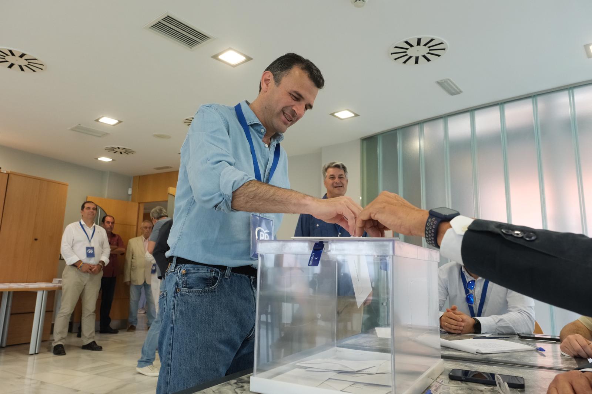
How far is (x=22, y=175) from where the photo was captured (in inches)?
200

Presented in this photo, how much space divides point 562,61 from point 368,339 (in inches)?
154

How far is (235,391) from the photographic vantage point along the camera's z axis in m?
0.72

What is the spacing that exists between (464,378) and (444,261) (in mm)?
4106

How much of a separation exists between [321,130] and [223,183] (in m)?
4.54

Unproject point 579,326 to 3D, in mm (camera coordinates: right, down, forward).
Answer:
(1168, 535, 1651)

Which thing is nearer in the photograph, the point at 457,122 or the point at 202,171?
the point at 202,171

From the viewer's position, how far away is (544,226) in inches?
161

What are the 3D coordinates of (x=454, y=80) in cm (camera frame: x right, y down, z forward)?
(156, -115, 396)

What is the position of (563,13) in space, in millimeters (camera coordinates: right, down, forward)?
(1936, -1334, 2906)

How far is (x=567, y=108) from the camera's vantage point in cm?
411

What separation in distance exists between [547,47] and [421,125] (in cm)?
189

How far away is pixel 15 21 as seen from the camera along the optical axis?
3.07m

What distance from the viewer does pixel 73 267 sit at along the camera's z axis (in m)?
4.73

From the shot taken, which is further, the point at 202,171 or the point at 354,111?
the point at 354,111

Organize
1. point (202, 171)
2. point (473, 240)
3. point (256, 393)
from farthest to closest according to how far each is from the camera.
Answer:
point (202, 171) > point (256, 393) > point (473, 240)

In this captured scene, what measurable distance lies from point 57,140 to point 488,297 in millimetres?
6086

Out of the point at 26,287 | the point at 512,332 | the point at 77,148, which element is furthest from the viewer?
the point at 77,148

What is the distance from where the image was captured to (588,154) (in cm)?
396

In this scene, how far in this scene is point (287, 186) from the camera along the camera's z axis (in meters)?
1.49

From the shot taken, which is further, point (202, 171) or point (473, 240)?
point (202, 171)

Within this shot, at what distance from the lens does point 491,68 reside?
3.70 meters

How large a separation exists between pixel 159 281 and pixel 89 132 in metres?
2.27
